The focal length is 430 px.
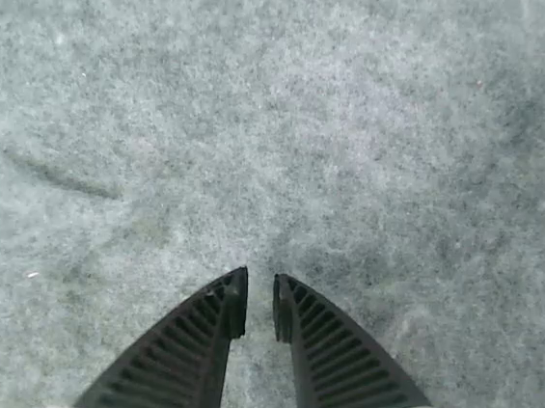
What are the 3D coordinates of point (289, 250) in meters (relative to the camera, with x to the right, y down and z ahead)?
(0.006, 0.015, 0.145)

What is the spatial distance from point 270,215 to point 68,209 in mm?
72

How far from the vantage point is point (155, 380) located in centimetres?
8.4

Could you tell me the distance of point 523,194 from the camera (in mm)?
142

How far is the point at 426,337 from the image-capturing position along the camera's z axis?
0.138m

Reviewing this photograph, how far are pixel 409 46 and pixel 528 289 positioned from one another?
0.091 meters

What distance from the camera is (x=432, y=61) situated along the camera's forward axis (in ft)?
0.489

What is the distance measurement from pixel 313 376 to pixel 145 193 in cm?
9.3

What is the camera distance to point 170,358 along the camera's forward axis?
0.089 metres

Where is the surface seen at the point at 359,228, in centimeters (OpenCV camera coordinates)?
(2.9, 0.8, 14.4)

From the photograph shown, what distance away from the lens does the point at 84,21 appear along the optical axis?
6.23 inches

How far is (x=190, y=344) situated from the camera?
0.095 m

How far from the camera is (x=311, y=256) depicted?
14.4 centimetres

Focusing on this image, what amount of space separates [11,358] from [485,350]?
158 millimetres

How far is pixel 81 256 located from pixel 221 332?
0.256 feet

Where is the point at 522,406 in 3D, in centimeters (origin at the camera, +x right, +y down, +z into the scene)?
(7.6, 6.1, 12.7)

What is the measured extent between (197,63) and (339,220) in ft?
0.241

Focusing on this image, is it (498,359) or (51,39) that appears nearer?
(498,359)

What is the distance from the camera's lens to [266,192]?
0.147 m
